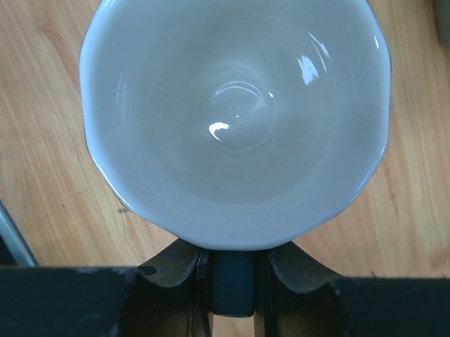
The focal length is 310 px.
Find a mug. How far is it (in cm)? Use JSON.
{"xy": [235, 89], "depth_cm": 9.8}
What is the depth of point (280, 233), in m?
0.080
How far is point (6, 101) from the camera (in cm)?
18.6
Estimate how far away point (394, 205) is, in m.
0.212
